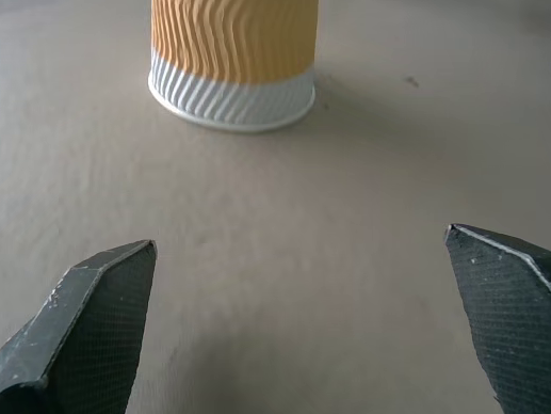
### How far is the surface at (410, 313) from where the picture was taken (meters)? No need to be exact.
0.12

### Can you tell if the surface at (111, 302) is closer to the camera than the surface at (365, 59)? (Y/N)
Y.

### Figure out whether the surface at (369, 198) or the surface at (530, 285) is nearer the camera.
surface at (530, 285)

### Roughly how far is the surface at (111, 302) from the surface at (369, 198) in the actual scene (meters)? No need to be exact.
0.10

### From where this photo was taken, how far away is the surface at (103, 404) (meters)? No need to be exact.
0.07

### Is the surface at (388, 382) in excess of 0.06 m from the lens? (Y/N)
Y.

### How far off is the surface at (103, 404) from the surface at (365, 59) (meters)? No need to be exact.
0.22

